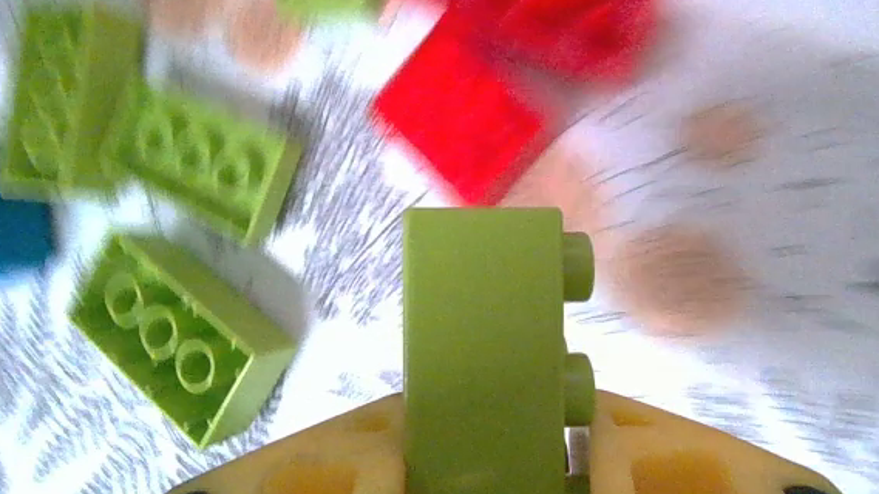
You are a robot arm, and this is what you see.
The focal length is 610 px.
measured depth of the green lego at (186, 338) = 6.7 in
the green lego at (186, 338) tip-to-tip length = 2.6 in
